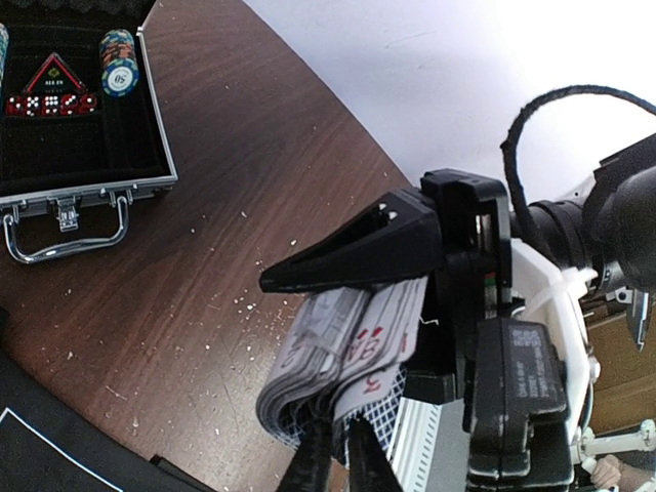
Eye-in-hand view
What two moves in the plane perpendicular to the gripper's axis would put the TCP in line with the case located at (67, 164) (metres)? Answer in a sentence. The alignment correction needed for the case located at (67, 164) in the gripper's own frame is 0.228 m left and 0.064 m up.
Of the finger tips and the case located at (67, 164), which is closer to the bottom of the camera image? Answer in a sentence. The finger tips are nearer the bottom of the camera image than the case located at (67, 164).
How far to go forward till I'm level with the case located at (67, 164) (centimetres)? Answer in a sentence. In the gripper's forward direction, the gap from the tips to the case located at (67, 164) measures 16.4 cm.
